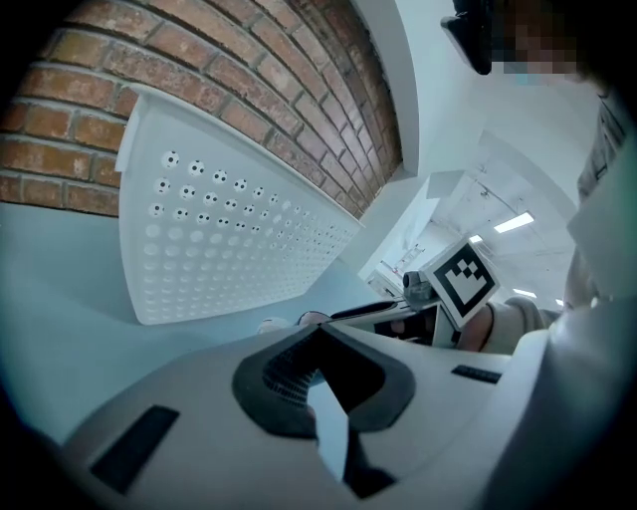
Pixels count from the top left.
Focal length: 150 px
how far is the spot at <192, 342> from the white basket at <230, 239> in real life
5.5 inches

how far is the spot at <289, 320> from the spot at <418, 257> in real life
254.7 inches

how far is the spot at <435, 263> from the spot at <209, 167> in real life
7.6 inches

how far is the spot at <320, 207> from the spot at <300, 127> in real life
11.9 inches

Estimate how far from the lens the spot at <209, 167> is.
2.8 inches

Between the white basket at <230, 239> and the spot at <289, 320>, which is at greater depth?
The spot at <289, 320>

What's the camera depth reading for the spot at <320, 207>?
6.4 inches

